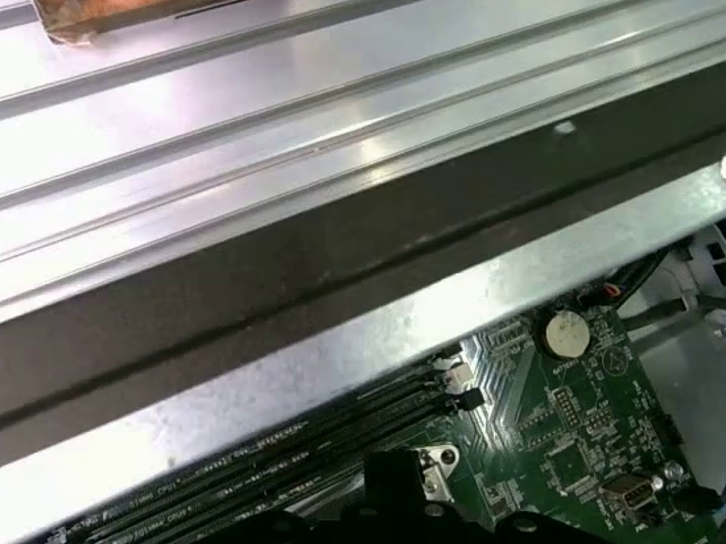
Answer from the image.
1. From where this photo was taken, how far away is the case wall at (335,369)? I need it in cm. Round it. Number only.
5
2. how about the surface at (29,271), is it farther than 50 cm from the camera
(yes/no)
No
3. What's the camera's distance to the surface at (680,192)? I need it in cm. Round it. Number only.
6
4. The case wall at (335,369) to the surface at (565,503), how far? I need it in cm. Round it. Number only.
20
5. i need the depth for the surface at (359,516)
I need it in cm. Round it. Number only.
10
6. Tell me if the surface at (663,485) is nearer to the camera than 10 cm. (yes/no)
No
